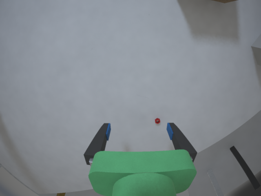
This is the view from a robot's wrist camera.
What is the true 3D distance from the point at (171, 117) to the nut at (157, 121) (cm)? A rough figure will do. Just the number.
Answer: 3
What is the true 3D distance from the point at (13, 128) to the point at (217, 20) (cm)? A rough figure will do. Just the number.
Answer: 55
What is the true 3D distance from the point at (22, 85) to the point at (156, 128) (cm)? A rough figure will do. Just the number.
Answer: 30
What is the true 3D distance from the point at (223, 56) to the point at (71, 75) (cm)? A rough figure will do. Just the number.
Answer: 28
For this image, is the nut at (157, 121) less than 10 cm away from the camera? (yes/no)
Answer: no
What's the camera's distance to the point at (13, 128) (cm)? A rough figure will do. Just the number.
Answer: 27
